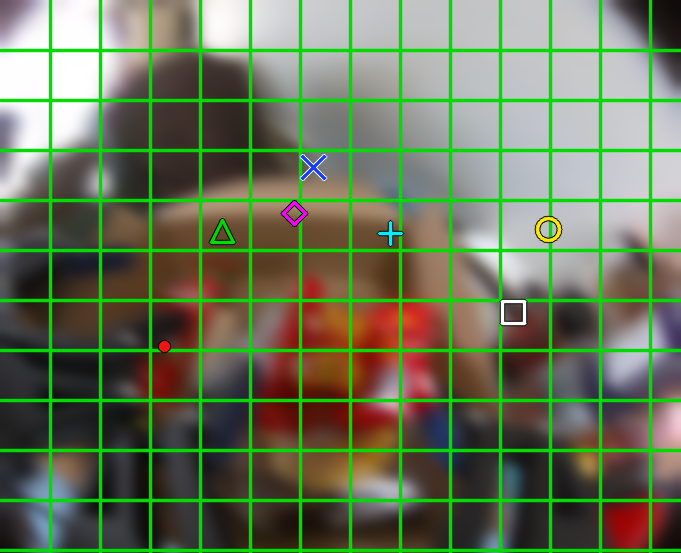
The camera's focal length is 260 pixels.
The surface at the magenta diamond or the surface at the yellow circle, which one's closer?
The surface at the magenta diamond is in front.
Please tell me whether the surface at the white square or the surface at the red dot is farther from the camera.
the surface at the white square
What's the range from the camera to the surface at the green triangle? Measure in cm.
Maybe 21.4 centimeters.
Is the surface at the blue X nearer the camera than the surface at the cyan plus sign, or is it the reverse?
The surface at the cyan plus sign is the nearer one.
